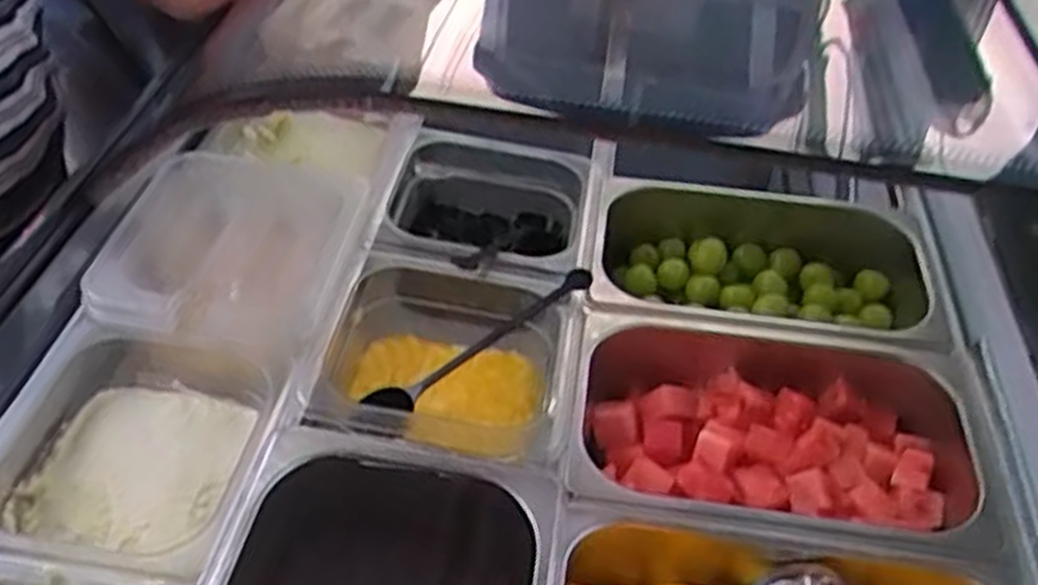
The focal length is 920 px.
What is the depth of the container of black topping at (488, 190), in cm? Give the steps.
Endpoints: (396, 184), (584, 215)
True size ≈ 15.6 cm
Apparent size = sqrt((584 - 396)^2 + (215 - 184)^2) = 191 px
Depth = focal length * true size / apparent size = 920 * 15.6 / 191 = 75.1 cm
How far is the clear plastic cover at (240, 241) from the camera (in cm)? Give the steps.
Endpoints: (118, 225), (332, 275)
True size ≈ 15.6 cm
Apparent size = sqrt((332 - 118)^2 + (275 - 225)^2) = 220 px
Depth = focal length * true size / apparent size = 920 * 15.6 / 220 = 65.2 cm
